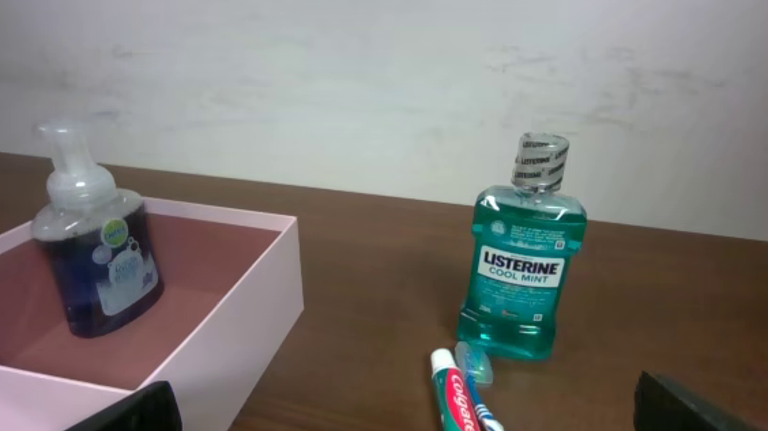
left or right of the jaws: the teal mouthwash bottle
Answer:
Right.
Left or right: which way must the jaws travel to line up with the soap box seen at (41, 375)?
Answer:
Left.
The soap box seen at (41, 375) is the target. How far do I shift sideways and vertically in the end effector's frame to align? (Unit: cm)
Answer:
Left: 16.2 cm / down: 6.9 cm.
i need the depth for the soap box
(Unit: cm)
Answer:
20.3 cm.
